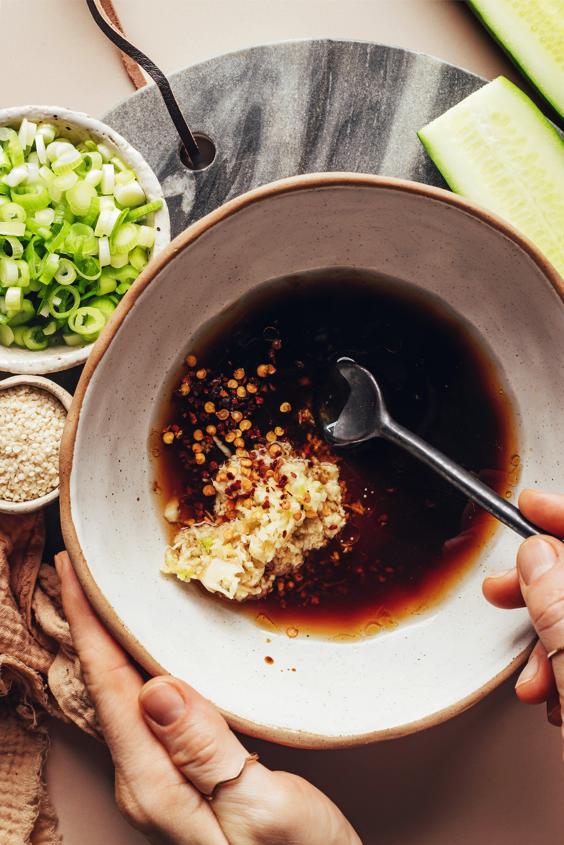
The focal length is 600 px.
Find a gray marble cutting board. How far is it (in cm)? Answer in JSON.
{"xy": [294, 117], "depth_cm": 26.3}
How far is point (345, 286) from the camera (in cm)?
28.1
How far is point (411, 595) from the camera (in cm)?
28.3
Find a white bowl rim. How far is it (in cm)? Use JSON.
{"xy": [105, 346], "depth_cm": 22.1}
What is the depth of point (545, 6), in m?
0.258
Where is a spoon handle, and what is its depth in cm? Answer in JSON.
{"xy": [459, 478], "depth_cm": 24.6}
